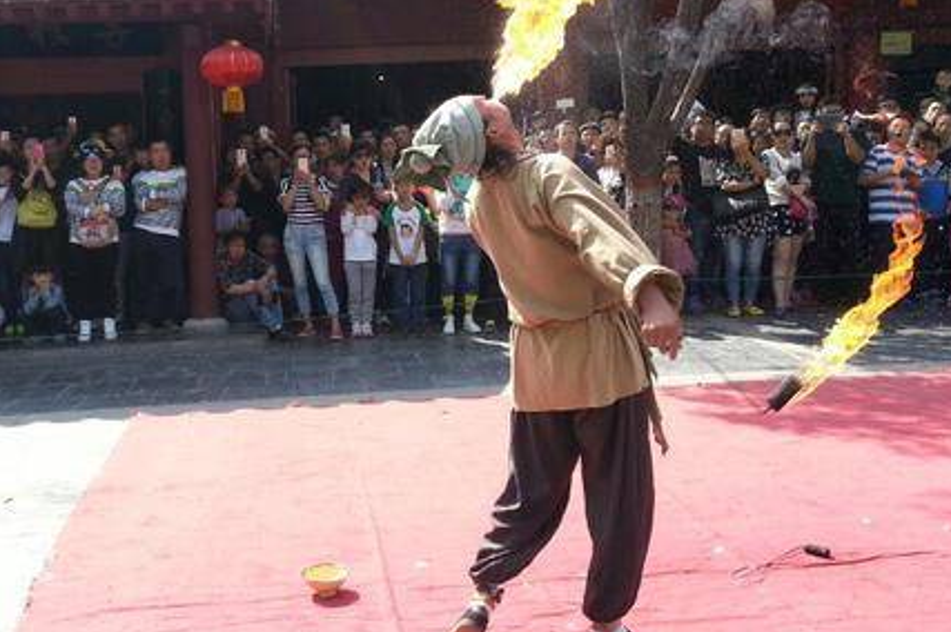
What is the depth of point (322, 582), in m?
3.94
